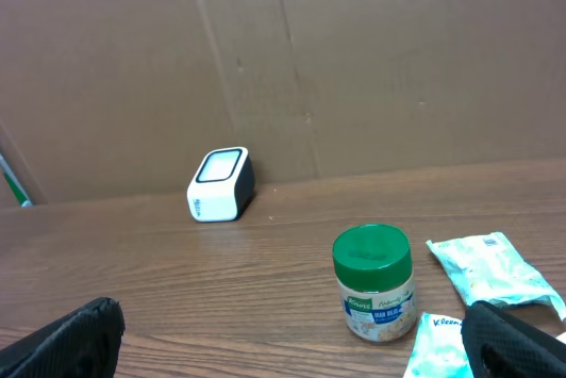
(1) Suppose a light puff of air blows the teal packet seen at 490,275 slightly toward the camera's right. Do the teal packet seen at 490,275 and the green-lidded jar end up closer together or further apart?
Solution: Further apart
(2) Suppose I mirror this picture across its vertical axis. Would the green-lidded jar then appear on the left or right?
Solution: Left
